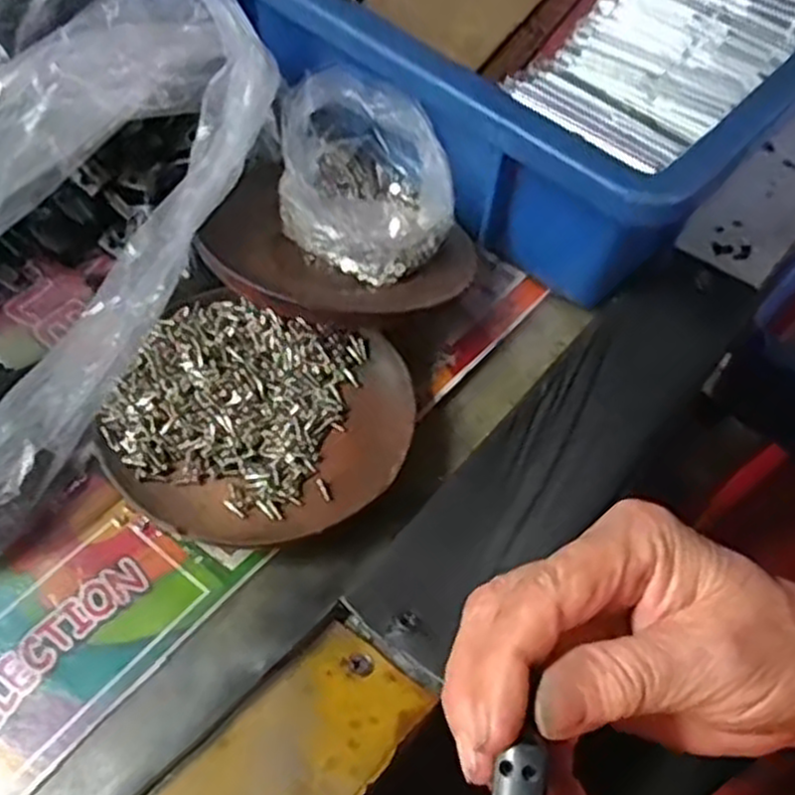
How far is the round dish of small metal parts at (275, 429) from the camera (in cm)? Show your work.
Edges: (96, 418), (417, 418)
Real size ≈ 12.1 cm
Apparent size = 417 - 96 = 321 px
Focal length ≈ 790 px
Depth = focal length · real size / apparent size = 790 · 12.1 / 321 = 29.8 cm
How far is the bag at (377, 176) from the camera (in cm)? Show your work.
Edges: (366, 76), (366, 283)
Real size ≈ 8.6 cm
Apparent size = 283 - 76 = 207 px
Depth = focal length · real size / apparent size = 790 · 8.6 / 207 = 32.8 cm
